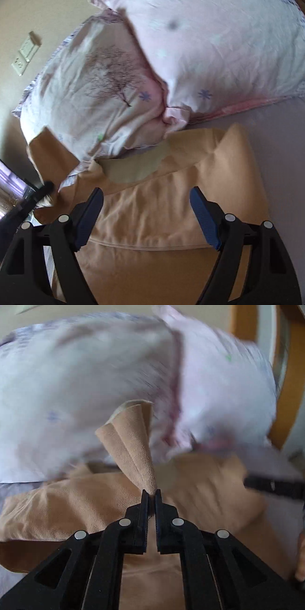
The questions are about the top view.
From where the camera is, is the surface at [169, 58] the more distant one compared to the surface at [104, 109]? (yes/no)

No.

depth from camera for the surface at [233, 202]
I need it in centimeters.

Approximately 15.7 cm.

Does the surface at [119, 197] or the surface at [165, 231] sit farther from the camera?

The surface at [119, 197].

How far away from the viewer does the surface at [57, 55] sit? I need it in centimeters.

Approximately 22.6 cm.

